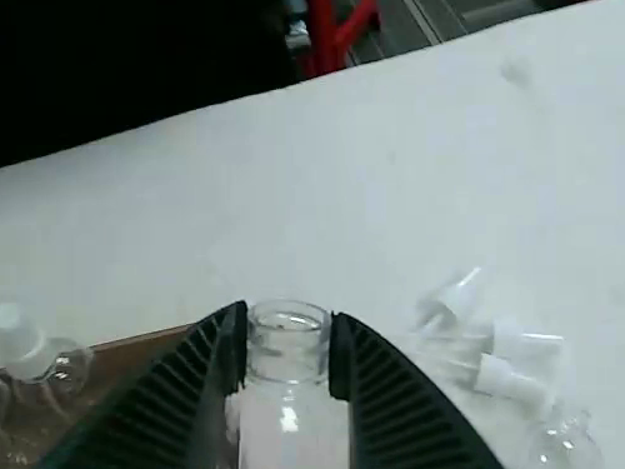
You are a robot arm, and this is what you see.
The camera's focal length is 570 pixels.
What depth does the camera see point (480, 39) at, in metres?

0.514 m

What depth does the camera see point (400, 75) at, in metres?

0.503 m

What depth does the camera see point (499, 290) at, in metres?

0.392 m

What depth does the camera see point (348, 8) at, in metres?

1.554 m

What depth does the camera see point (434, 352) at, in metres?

0.375 m

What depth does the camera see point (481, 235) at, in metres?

0.416 m

